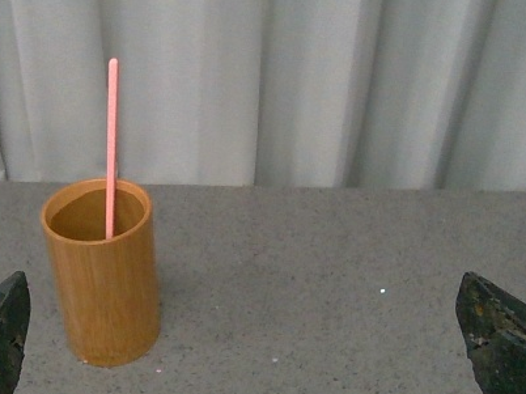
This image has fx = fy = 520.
Before grasping the holder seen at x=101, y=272, does the gripper need to go left? Yes or no?
Answer: yes
In the direction the gripper is pointing, how far off is the holder, in inches?
Answer: 8.0 inches
